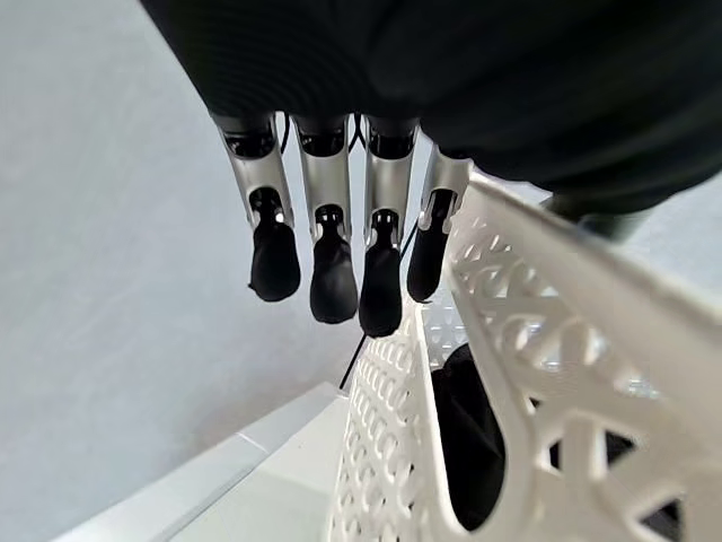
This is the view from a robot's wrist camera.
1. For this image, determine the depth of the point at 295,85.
6.1 centimetres
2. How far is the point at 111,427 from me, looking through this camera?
55.7 centimetres
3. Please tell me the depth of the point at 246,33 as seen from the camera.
5.2 centimetres
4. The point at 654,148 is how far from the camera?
5.2 centimetres
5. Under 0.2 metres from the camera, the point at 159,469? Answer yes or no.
no
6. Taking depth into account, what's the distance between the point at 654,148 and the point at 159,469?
66.7 centimetres
